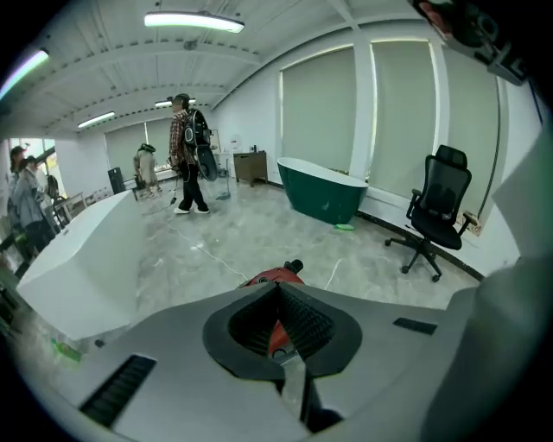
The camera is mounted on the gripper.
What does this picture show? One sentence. A fisheye view over a gripper of a bright room with a green tub, a black office chair, a large white object and several people.
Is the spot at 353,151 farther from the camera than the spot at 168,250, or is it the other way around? The spot at 353,151.
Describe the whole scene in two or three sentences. It's a bright room with a grey marbled floor, strip lights on a white ceiling and large windows with blinds down. A green tub and a black office chair are on the right, and a big white object is on the left with people standing further back. The gripper fills the bottom of the frame, with something red just beyond its jaws.
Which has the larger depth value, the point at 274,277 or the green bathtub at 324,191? The green bathtub.
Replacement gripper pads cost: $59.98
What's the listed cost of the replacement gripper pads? $59.98
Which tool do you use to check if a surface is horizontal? A spirit level
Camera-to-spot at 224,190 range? 8.9 feet.
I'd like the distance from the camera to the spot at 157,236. 4.1 feet.
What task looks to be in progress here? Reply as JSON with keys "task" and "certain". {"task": "unclear; the gripper is open near a red object on the floor while people stand around the room", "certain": false}
